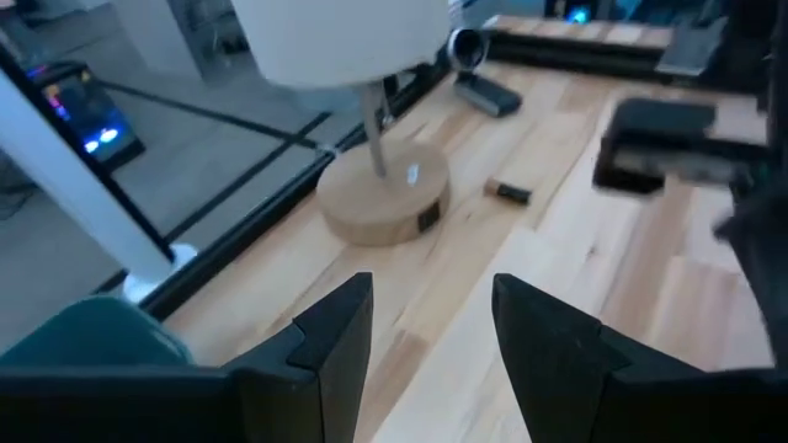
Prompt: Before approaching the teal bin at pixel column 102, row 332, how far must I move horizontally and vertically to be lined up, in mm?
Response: left: 233 / down: 122

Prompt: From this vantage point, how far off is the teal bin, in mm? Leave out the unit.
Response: 297

